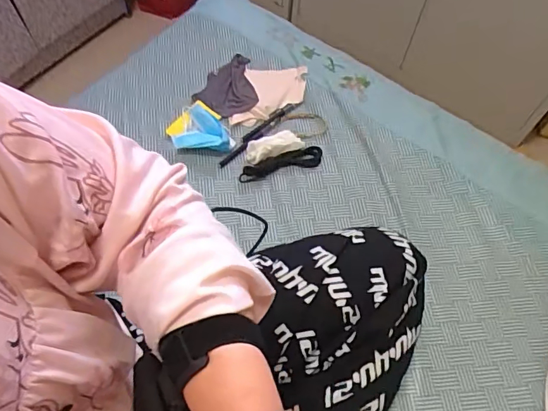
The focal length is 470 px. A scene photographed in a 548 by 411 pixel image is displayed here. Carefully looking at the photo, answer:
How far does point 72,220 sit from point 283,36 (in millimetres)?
707

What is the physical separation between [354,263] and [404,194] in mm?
261

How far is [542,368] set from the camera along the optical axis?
2.037 feet

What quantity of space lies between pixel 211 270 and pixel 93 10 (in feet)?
4.267

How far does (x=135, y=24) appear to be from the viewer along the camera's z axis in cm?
154.0

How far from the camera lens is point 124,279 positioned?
1.097 feet

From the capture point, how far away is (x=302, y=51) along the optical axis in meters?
0.890

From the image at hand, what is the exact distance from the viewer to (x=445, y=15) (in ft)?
4.574

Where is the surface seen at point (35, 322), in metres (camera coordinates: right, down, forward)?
(-0.149, 0.073, 0.291)

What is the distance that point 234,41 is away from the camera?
89.9cm

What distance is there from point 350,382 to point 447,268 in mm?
269

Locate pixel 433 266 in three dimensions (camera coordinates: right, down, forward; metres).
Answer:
(0.238, 0.091, 0.695)

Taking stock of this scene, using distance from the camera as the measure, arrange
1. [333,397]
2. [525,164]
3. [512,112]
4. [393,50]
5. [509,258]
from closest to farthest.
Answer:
1. [333,397]
2. [509,258]
3. [525,164]
4. [512,112]
5. [393,50]

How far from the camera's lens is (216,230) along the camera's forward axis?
0.334 m

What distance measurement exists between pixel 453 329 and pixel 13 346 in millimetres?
561

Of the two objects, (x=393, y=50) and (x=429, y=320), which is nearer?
(x=429, y=320)

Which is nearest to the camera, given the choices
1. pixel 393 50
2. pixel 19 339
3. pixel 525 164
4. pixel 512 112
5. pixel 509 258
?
pixel 19 339

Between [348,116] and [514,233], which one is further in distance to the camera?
[348,116]

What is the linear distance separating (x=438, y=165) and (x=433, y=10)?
829mm

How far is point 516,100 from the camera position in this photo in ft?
4.769

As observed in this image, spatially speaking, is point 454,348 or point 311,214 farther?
point 311,214

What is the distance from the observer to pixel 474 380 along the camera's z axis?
2.025 ft

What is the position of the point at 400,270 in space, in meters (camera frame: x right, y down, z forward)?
(0.148, 0.076, 0.542)
